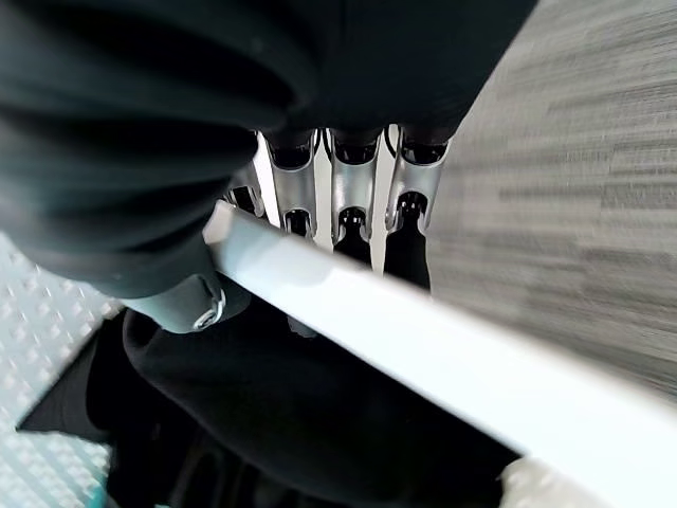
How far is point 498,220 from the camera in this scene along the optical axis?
0.699m

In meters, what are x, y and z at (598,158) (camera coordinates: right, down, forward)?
(0.476, -0.194, 0.579)

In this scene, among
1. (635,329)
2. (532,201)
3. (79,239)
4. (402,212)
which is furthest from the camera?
(532,201)

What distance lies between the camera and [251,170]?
0.100 metres

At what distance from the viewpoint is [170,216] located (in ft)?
0.220

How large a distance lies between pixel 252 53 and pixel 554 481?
190mm

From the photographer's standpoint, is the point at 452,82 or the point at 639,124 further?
the point at 639,124

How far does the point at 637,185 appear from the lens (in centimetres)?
53.2

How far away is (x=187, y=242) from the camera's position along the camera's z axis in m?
0.079

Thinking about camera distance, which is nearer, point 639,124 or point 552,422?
point 552,422

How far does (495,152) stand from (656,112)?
0.255m

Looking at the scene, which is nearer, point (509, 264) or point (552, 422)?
point (552, 422)

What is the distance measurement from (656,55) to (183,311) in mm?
812

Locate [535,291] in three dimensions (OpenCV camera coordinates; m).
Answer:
(0.397, 0.040, 0.626)

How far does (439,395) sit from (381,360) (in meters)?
0.015

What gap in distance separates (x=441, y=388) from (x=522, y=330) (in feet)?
2.184

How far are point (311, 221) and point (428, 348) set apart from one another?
3.22 inches

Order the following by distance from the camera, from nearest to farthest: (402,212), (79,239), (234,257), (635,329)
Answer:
(79,239), (234,257), (402,212), (635,329)

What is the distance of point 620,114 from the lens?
0.561 m

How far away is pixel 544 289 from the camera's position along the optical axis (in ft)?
2.023

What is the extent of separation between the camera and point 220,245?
0.315 ft

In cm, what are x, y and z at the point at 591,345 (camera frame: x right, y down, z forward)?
(43.9, 12.3, 54.7)

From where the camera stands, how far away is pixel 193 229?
7.7 cm
